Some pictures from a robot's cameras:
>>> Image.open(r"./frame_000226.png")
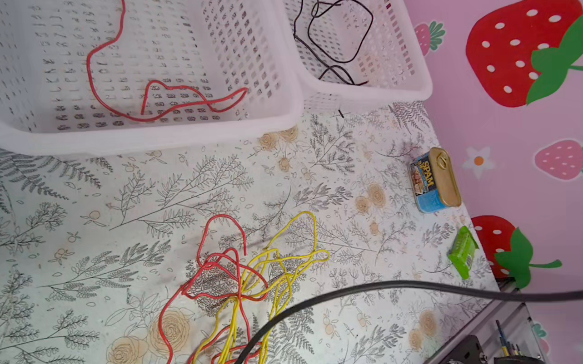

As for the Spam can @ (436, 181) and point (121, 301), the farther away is the Spam can @ (436, 181).
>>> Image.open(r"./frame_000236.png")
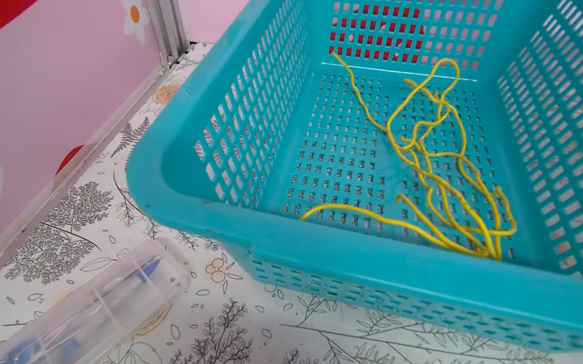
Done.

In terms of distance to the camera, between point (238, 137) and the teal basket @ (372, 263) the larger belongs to point (238, 137).
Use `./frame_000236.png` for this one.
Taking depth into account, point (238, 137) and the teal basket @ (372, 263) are 12.9 cm apart.
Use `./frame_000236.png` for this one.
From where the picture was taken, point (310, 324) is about 18.3 cm away.
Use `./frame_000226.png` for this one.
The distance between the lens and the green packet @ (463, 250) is 55.9 cm.
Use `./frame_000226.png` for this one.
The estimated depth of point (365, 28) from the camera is 55.9 cm.
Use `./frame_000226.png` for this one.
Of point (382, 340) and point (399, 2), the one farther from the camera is point (399, 2).
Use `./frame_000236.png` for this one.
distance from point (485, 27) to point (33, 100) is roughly 45.3 cm
